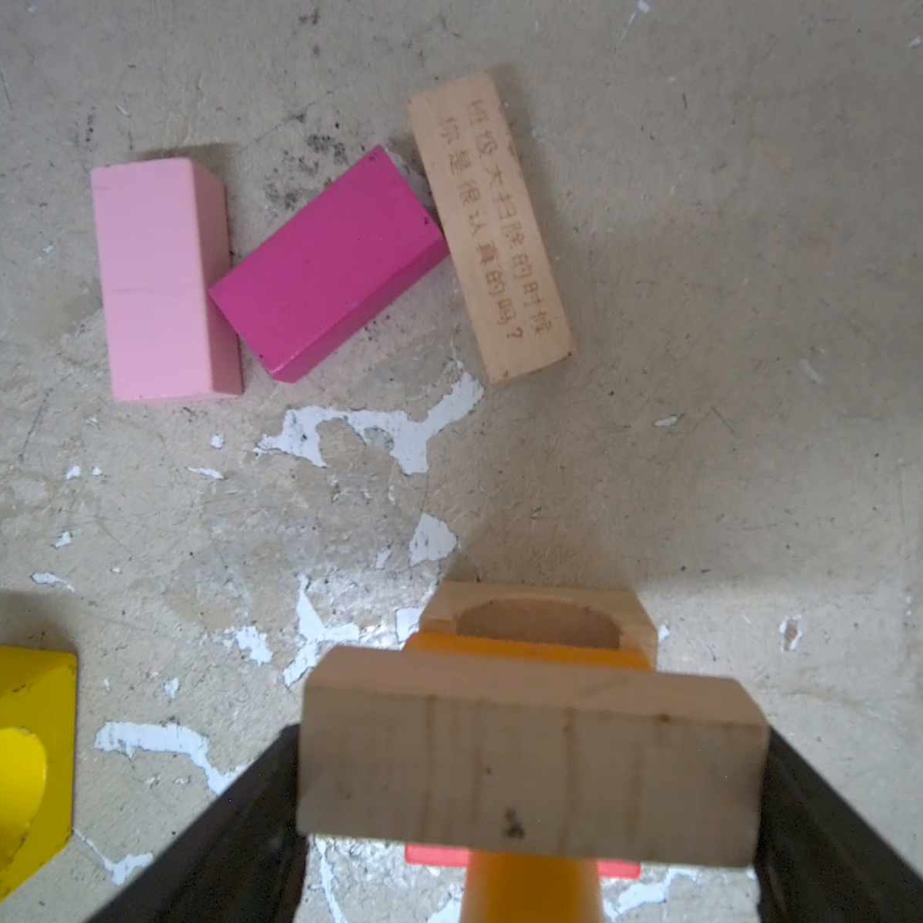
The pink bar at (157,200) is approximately three centimetres in width.
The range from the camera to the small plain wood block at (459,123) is fourteen centimetres.
